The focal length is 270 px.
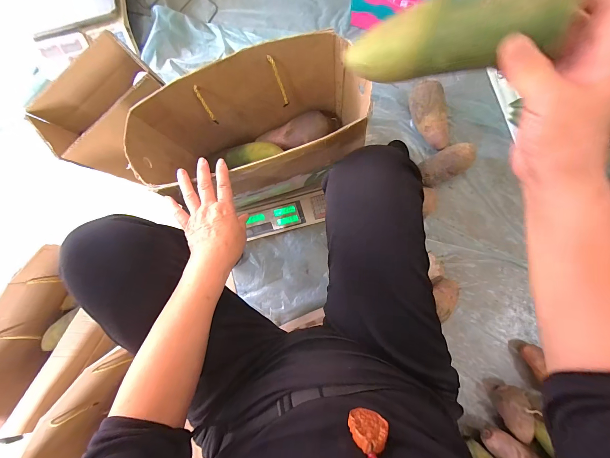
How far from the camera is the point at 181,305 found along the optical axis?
31.0 centimetres

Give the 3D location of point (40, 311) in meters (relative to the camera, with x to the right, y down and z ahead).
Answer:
(-0.608, 0.191, 0.614)

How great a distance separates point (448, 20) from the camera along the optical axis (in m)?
0.218

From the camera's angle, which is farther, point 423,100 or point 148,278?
point 423,100

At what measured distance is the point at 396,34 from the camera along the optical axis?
24.7 cm

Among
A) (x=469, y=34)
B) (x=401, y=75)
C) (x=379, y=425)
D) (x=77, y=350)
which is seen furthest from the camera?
(x=77, y=350)

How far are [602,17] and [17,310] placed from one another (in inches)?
36.77

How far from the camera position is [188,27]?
0.821 metres

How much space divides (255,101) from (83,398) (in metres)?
0.723

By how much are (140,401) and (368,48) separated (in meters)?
0.429

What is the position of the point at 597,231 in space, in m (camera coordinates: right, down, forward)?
(0.229, 0.002, 0.209)

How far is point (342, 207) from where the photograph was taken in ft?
1.110

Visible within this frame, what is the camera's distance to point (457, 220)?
725 millimetres

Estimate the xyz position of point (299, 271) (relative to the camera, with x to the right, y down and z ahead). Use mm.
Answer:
(-16, 117, 741)

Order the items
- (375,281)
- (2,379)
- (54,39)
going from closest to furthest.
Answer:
(375,281), (2,379), (54,39)

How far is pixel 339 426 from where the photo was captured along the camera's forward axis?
0.804 feet

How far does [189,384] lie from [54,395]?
465 millimetres

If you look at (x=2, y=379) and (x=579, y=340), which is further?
(x=2, y=379)

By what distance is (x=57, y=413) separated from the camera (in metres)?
0.518

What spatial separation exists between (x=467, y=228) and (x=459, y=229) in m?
0.020

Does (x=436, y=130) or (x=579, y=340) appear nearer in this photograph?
(x=579, y=340)

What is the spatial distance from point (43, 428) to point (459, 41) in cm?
88.2

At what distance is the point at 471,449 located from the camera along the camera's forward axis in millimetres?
620
